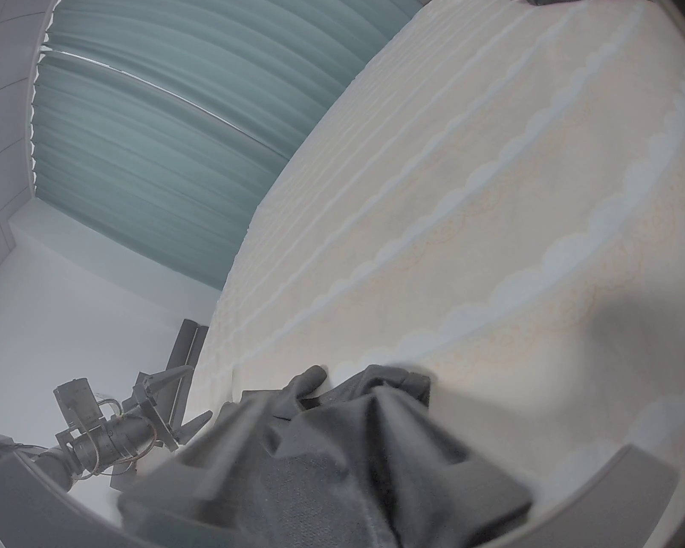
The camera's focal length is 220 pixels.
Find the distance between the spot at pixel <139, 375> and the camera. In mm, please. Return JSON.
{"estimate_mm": 1262}
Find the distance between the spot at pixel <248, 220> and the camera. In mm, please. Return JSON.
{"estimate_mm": 1699}
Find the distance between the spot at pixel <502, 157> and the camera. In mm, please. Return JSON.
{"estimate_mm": 116}
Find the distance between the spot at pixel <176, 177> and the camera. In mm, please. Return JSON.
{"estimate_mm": 1320}
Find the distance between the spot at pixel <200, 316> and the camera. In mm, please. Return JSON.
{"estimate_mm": 1929}
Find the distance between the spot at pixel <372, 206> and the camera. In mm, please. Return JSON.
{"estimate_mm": 214}
